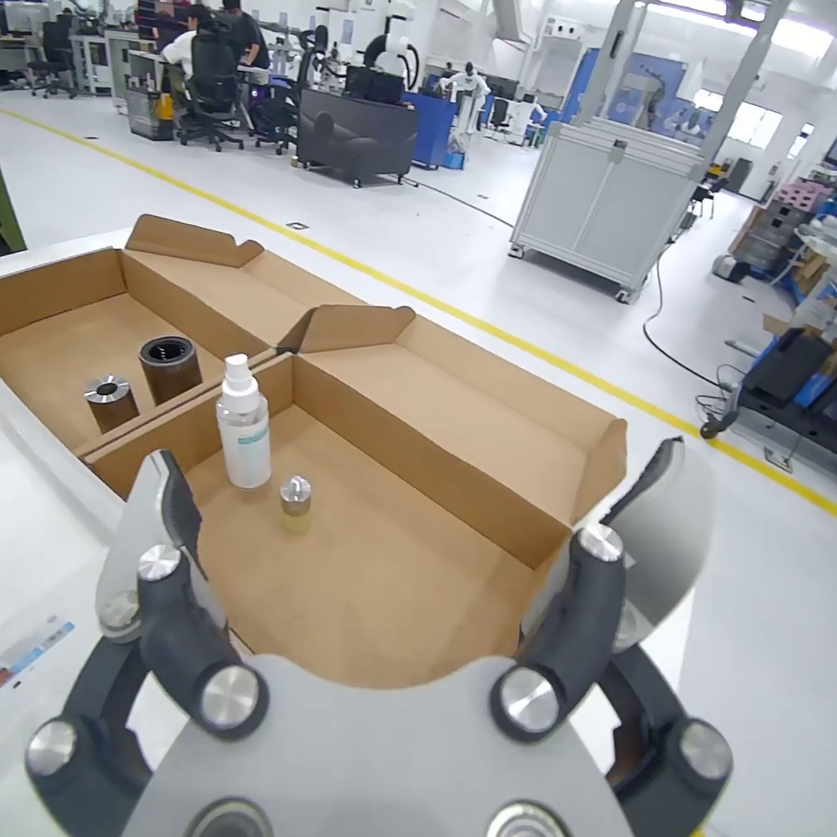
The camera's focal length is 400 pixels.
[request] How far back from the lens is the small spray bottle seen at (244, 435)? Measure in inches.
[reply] about 12.7 in
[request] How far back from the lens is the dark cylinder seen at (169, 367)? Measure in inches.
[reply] about 14.8 in
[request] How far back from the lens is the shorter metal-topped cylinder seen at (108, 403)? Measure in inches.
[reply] about 14.1 in
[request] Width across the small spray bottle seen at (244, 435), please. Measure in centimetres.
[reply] about 3.9 cm
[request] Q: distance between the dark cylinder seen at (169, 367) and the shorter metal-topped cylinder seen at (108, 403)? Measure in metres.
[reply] about 0.061 m
